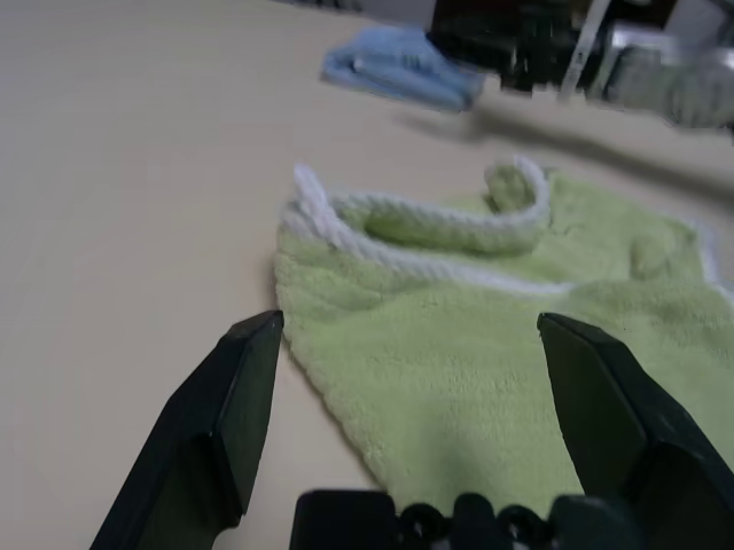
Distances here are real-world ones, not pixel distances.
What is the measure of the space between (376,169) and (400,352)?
191 millimetres

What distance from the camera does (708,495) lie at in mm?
65

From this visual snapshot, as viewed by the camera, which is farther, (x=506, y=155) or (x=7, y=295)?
(x=506, y=155)

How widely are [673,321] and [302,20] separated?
0.73 m

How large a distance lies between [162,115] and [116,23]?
0.34 meters

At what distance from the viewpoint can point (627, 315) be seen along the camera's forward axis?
0.791ft

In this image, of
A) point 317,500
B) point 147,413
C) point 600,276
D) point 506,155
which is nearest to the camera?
point 317,500

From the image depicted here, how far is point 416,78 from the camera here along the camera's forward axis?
1.539 ft

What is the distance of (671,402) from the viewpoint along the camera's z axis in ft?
0.26

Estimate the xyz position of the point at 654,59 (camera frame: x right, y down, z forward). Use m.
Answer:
(0.218, -0.169, 0.339)

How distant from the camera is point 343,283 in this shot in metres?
0.22

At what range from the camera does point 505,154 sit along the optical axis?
0.40 metres

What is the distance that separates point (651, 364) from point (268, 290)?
0.644ft

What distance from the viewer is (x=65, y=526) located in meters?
0.15

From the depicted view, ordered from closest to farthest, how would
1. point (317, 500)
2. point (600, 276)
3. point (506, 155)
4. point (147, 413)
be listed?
1. point (317, 500)
2. point (147, 413)
3. point (600, 276)
4. point (506, 155)

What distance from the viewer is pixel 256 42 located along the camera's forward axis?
0.60m

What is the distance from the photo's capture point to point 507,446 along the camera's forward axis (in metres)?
0.18

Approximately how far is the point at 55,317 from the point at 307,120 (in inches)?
11.03

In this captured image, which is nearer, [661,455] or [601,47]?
[661,455]

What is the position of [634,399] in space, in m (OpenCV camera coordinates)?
(0.047, 0.021, 0.080)

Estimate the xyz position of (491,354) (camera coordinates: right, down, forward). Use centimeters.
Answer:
(6.0, 3.6, 21.9)

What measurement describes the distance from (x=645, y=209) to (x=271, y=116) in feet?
1.07

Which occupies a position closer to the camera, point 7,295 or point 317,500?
point 317,500
